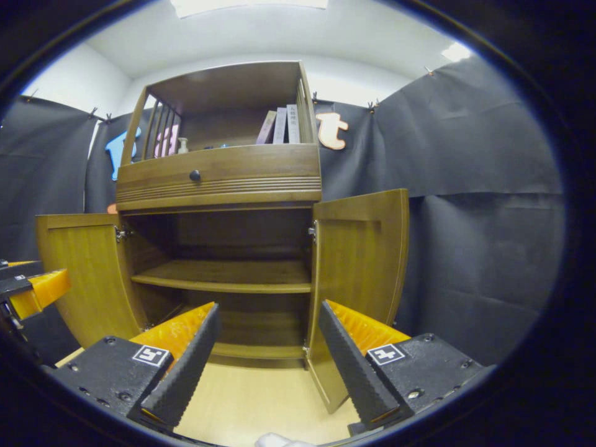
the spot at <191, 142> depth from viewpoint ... 79.0 cm.
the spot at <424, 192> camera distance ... 77.8 cm.
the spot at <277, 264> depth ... 67.0 cm.
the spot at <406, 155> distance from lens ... 89.1 cm.
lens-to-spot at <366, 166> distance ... 111.7 cm.
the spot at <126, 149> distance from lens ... 39.5 cm.
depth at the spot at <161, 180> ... 39.8 cm.
